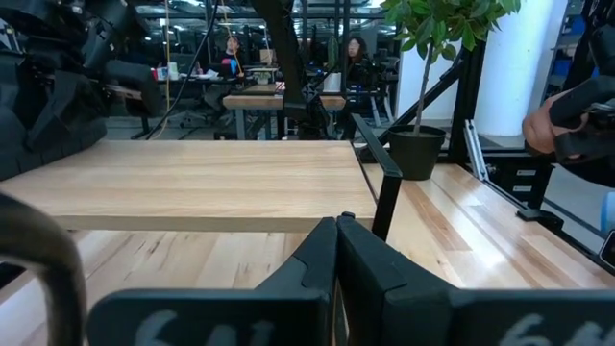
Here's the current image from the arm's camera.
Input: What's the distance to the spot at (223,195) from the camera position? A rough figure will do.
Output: about 22 cm
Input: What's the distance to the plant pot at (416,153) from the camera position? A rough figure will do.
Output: about 62 cm
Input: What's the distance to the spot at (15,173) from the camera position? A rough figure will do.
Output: about 26 cm
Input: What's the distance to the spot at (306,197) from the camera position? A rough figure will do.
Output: about 22 cm
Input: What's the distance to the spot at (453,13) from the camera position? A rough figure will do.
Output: about 50 cm
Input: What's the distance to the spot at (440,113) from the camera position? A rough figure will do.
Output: about 74 cm
